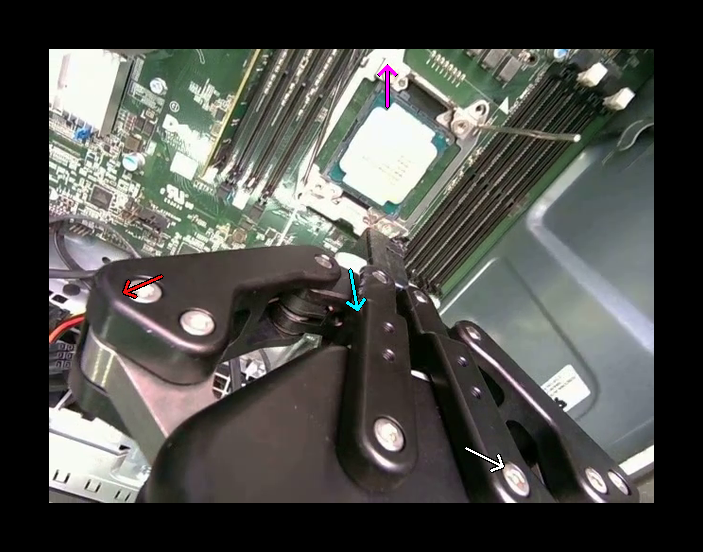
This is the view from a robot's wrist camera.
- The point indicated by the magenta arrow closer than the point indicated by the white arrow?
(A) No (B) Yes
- A
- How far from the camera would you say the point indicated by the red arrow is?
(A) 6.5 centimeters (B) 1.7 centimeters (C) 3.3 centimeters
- A
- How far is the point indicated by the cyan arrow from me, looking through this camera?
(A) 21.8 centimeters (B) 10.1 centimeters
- B
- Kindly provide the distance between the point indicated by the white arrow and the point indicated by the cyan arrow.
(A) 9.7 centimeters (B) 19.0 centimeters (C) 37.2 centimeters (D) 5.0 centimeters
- D
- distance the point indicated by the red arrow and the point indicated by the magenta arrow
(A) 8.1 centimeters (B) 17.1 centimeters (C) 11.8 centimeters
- B
